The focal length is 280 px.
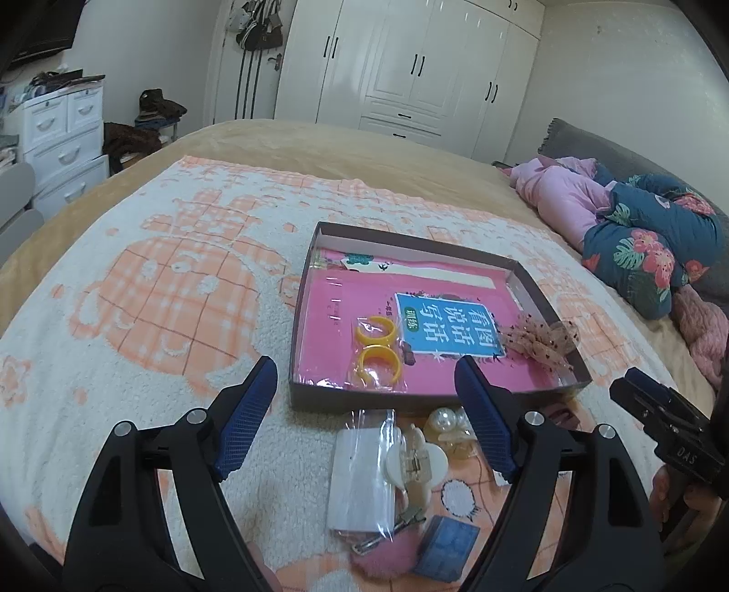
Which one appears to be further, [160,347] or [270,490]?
[160,347]

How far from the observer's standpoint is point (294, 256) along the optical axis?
1.095 ft

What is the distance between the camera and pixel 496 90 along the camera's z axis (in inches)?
79.94

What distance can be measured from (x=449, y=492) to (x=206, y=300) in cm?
26.5

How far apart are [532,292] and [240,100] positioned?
3304mm

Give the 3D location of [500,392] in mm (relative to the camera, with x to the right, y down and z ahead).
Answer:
(48, 36, 85)

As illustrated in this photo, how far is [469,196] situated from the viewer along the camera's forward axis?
0.780 m

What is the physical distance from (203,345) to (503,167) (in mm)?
2455

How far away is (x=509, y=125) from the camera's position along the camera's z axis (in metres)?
2.268

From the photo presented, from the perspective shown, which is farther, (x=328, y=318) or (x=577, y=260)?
(x=577, y=260)

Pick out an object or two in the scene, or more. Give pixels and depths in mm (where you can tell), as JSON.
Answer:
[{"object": "shallow brown box", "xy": [419, 403], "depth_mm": 183}, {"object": "blue block", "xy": [449, 544]}, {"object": "pink pompom", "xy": [385, 558]}, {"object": "pink mesh bow", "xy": [540, 342]}, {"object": "white card", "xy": [360, 483], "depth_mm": 134}]

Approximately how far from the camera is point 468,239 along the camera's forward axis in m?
0.472

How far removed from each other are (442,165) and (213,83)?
9.384 feet

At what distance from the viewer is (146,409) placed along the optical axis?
144 mm

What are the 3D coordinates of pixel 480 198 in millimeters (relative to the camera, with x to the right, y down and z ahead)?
(362, -285, 792)

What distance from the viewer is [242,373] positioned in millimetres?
198

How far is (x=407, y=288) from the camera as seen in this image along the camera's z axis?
330 mm

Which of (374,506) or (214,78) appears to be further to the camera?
(214,78)
